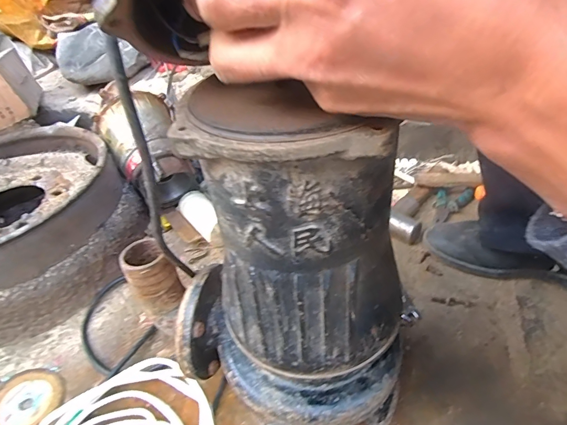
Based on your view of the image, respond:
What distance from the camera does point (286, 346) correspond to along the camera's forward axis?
0.939 ft

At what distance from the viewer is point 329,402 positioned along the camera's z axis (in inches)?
13.06

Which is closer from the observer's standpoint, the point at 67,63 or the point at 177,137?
the point at 177,137

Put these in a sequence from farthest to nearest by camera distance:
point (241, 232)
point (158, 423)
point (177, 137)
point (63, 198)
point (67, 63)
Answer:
point (67, 63)
point (63, 198)
point (158, 423)
point (241, 232)
point (177, 137)

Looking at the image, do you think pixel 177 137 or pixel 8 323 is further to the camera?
pixel 8 323

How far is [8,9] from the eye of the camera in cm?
97.1

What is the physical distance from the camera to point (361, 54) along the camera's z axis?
14.1 cm

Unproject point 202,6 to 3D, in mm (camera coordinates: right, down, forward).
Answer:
(-33, -82, 154)

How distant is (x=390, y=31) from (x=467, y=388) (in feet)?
1.440

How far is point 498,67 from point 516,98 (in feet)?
0.044

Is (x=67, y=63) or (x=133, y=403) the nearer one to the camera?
(x=133, y=403)

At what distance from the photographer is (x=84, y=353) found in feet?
1.742

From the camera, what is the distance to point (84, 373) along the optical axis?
1.668 feet

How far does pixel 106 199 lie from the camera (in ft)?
2.089

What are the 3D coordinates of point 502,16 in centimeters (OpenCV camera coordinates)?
(6.9, -6.1, 12.4)

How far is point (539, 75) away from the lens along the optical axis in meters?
0.129

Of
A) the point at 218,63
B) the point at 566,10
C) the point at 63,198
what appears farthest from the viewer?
the point at 63,198

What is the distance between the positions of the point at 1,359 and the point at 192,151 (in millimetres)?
550

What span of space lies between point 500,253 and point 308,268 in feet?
1.309

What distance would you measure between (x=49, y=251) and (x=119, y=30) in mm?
462

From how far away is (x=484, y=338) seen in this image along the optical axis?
1.597ft

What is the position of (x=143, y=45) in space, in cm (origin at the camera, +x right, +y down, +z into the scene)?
(-7.8, -9.3, 21.2)

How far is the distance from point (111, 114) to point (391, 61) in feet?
2.191
